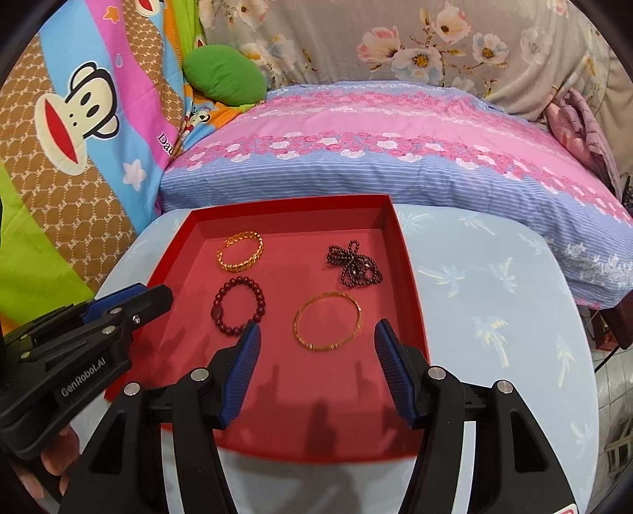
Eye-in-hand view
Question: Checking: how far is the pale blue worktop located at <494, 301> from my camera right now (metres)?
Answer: The camera is 0.195 m from the pale blue worktop located at <494, 301>.

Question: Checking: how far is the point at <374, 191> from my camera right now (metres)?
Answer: The camera is 0.340 m from the point at <374, 191>.

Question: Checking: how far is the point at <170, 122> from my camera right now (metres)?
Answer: The camera is 0.433 m from the point at <170, 122>.

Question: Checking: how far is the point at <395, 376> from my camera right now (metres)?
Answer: The camera is 0.083 m from the point at <395, 376>.

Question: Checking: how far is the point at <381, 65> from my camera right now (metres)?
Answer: The camera is 0.728 m from the point at <381, 65>.

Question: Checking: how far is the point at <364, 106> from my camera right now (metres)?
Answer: The camera is 0.576 m from the point at <364, 106>.

